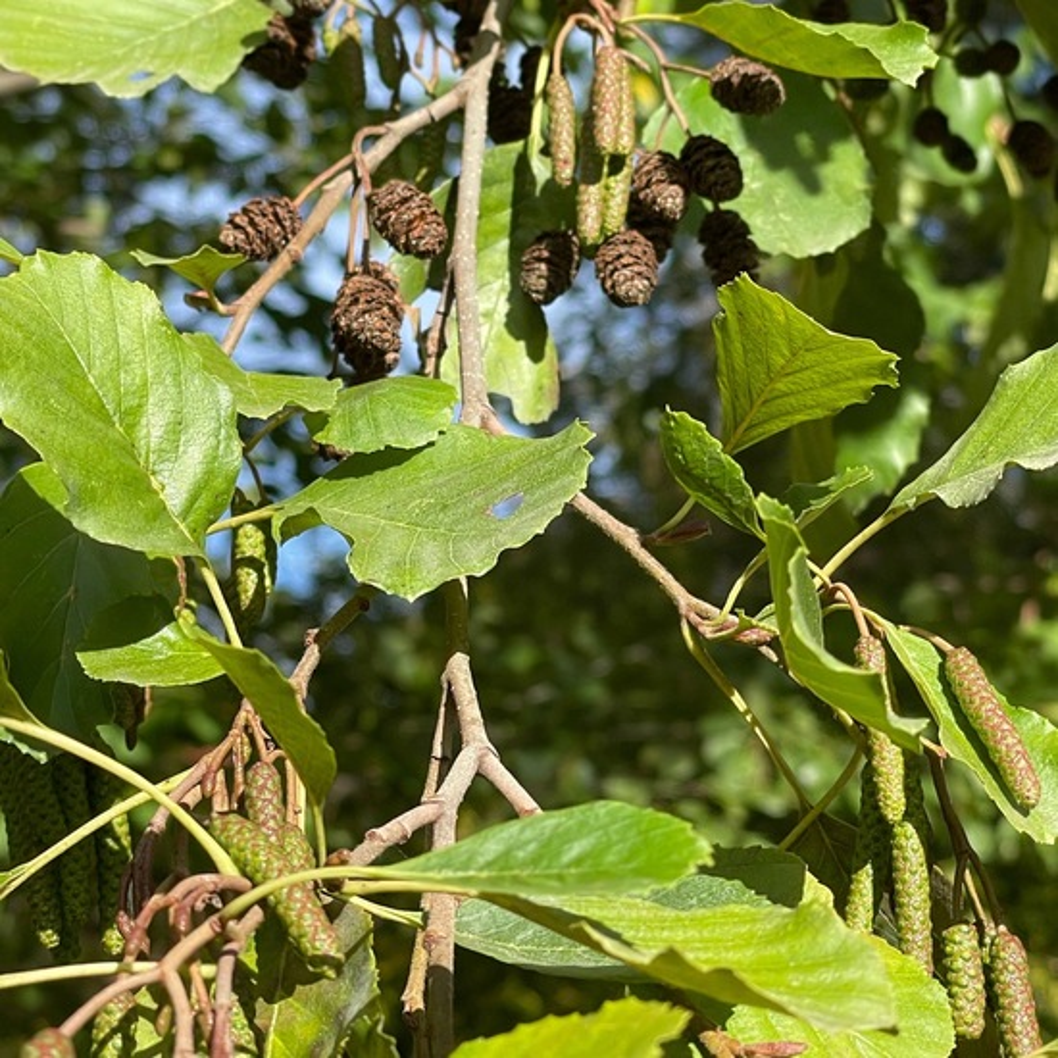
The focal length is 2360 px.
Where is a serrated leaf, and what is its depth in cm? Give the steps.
Pixel: (735, 955)
Endpoints: (493, 897), (889, 989)
Apparent size = √((889 − 493)² + (989 − 897)²) = 407 px
Real size ≈ 5.2 cm
Distance = focal length × real size ÷ apparent size = 2360 × 5.2 ÷ 407 = 30.2 cm
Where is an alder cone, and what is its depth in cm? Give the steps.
Pixel: (368, 324)
Endpoints: (366, 270), (370, 379)
Apparent size = √((370 − 366)² + (379 − 270)²) = 109 px
Real size ≈ 1.9 cm
Distance = focal length × real size ÷ apparent size = 2360 × 1.9 ÷ 109 = 41.1 cm
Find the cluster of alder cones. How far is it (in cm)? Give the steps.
Pixel: (641, 185)
Endpoints: (537, 302), (753, 60)
Apparent size = √((753 − 537)² + (302 − 60)²) = 324 px
Real size ≈ 5.9 cm
Distance = focal length × real size ÷ apparent size = 2360 × 5.9 ÷ 324 = 43.0 cm
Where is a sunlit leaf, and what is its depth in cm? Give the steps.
Pixel: (443, 504)
Endpoints: (289, 535), (585, 470)
Apparent size = √((585 − 289)² + (535 − 470)²) = 303 px
Real size ≈ 4.7 cm
Distance = focal length × real size ÷ apparent size = 2360 × 4.7 ÷ 303 = 36.6 cm
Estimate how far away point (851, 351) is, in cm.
37.2
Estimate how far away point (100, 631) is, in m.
0.362
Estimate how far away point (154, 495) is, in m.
0.357
